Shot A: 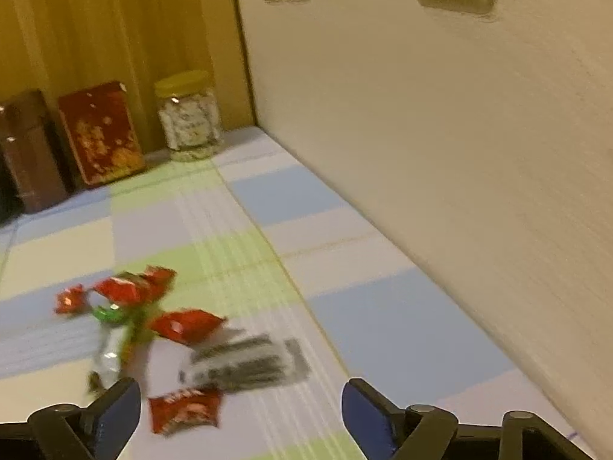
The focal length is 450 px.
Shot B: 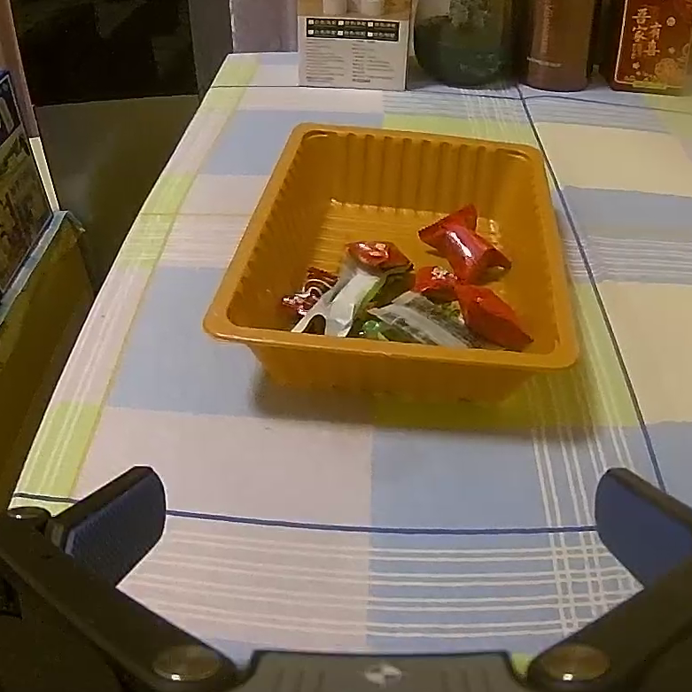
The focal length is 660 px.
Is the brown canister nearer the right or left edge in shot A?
Left.
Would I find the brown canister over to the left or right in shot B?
Right.
